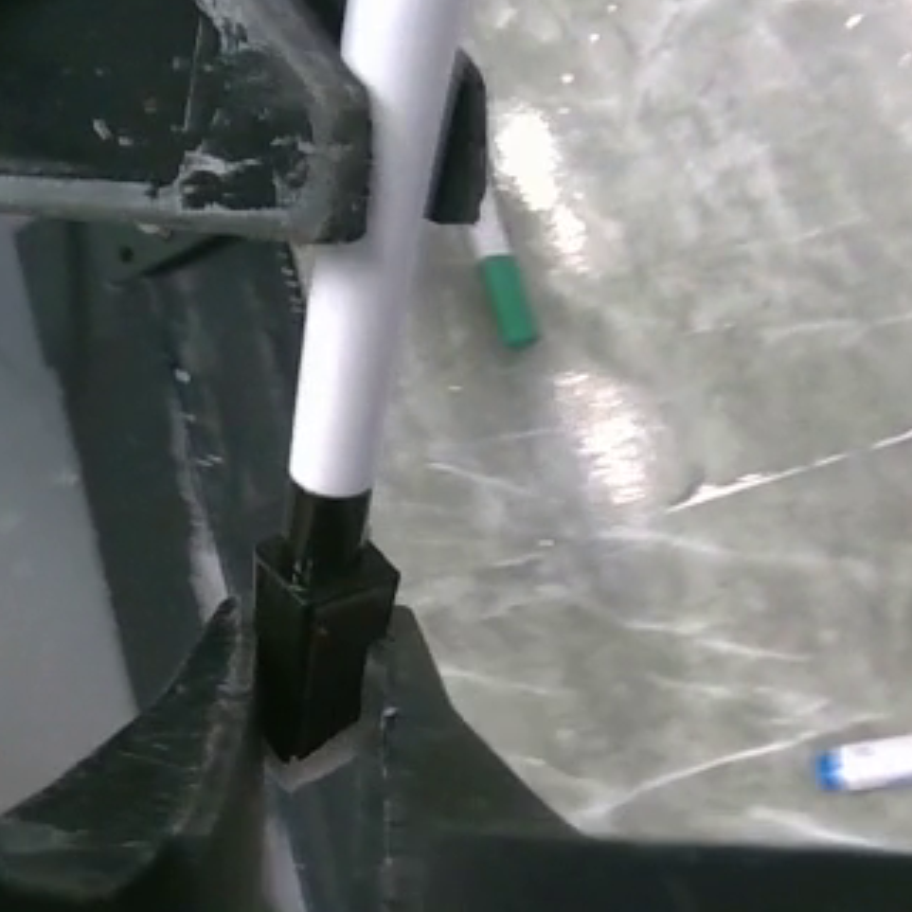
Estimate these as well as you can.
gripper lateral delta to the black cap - 0.1 cm right
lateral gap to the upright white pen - 0.8 cm right
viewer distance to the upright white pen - 9.3 cm
